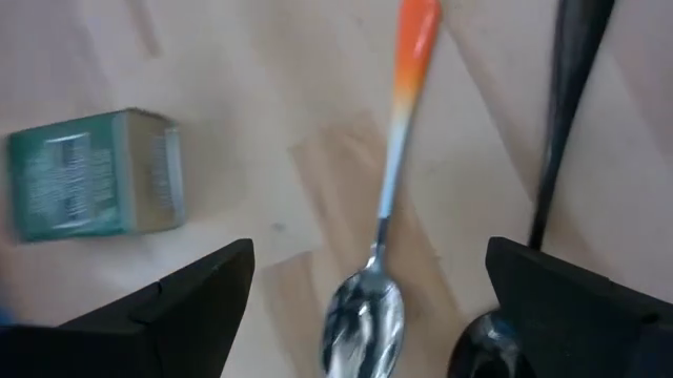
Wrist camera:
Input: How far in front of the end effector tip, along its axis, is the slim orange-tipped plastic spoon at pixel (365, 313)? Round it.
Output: The forward distance from the fingertips along the approach axis to the slim orange-tipped plastic spoon at pixel (365, 313) is 2 cm.
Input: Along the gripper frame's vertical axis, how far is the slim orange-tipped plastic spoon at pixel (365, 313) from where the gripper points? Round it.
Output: For the arm to point straight at the slim orange-tipped plastic spoon at pixel (365, 313), its up/down shift in the end effector's frame is 4 cm down.
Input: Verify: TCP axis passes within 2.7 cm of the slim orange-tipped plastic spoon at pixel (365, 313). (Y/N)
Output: N
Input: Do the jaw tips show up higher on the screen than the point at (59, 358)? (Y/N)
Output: Y.
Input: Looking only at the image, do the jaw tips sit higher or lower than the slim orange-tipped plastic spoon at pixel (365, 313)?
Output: In the image, the jaw tips appear higher than the slim orange-tipped plastic spoon at pixel (365, 313).
